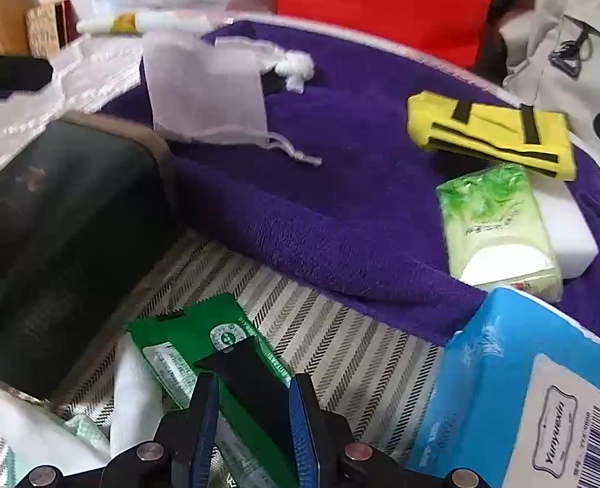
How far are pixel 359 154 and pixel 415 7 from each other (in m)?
0.208

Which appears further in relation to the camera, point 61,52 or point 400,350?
point 61,52

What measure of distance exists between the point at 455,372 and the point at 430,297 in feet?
0.103

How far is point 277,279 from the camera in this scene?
0.171m

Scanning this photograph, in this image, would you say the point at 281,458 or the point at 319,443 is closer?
the point at 319,443

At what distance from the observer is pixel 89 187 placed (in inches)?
4.64

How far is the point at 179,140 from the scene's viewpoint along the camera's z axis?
19.4 centimetres

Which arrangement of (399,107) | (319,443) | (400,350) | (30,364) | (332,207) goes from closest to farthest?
(319,443)
(30,364)
(400,350)
(332,207)
(399,107)

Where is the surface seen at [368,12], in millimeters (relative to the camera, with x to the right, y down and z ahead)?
(79, -242, 310)

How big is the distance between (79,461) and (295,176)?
7.00 inches

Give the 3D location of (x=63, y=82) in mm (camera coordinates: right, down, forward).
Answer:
(-249, -191, 299)

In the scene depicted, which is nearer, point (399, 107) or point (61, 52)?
point (399, 107)

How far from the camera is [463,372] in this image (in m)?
0.110

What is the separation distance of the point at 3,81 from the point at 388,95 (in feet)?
0.852

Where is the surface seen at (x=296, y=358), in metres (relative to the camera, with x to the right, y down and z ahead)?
(-0.001, 0.049, 0.149)

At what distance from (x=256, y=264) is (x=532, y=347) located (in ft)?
0.424

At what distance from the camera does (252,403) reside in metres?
0.123

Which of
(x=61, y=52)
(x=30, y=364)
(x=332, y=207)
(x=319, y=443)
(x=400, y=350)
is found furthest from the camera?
(x=61, y=52)

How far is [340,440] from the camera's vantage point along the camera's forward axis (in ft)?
0.260

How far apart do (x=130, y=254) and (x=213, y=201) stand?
1.75 inches

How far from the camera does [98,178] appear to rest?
0.397ft

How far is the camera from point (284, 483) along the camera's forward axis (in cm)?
10.1

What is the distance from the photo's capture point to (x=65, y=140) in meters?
0.133
